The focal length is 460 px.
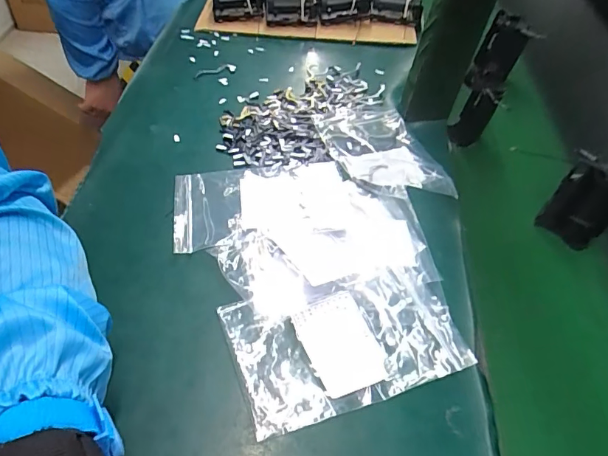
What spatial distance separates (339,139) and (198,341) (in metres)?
0.25

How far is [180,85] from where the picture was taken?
1.722 ft

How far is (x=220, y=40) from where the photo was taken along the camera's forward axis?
600 mm

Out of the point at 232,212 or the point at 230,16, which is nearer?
the point at 232,212

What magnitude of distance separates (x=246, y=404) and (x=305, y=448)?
0.149 feet

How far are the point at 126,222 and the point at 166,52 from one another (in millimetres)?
286

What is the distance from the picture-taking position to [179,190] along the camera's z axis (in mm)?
408

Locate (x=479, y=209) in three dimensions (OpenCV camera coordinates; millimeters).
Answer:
(160, -17, 441)

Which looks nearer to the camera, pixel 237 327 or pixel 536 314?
pixel 237 327

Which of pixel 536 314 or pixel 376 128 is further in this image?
pixel 376 128

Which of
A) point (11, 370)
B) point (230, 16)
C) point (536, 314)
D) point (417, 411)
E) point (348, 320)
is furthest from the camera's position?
point (230, 16)

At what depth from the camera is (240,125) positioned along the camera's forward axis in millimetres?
475

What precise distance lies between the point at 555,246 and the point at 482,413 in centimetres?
19.4

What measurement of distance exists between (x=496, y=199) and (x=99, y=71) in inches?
35.00

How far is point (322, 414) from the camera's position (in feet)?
0.94

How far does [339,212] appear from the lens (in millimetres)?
389

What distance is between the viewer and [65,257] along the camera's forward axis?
28.0cm

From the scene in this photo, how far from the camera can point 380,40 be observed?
2.011 feet

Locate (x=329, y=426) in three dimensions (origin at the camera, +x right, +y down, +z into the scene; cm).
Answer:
(1.4, 12.5, 28.4)

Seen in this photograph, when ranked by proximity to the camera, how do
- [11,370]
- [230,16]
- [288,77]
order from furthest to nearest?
[230,16] > [288,77] > [11,370]

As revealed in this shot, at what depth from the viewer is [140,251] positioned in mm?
363

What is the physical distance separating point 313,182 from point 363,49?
0.904 ft

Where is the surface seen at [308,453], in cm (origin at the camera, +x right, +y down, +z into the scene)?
(0.1, 13.6, 27.3)
